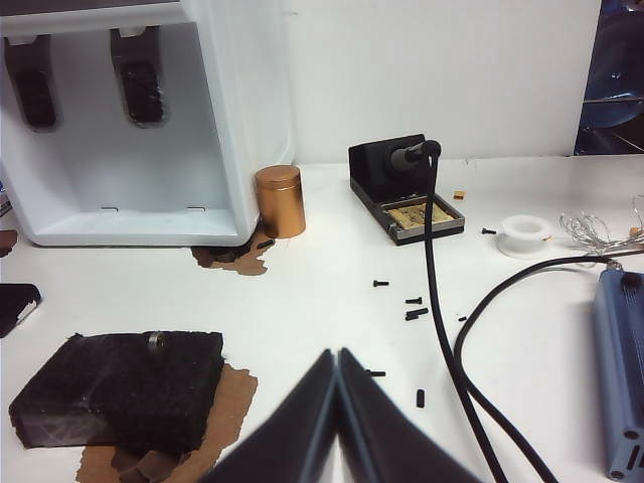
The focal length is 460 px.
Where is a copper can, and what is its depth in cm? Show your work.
Pixel: (279, 201)
Edge pixels: (275, 165), (283, 238)
Span in pixels = √((283 − 275)² + (238 − 165)²) = 73 px
Physical span ≈ 7.5 cm
Depth = focal length × physical span ÷ span in pixels = 460 × 7.5 ÷ 73 = 47.3 cm
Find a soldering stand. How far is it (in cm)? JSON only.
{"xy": [403, 192], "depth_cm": 51.5}
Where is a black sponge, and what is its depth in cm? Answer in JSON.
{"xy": [122, 390], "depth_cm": 27.1}
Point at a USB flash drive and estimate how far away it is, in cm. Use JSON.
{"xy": [156, 341], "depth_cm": 29.4}
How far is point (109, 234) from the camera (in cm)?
47.6
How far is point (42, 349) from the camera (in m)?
0.350
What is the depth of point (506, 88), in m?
0.624
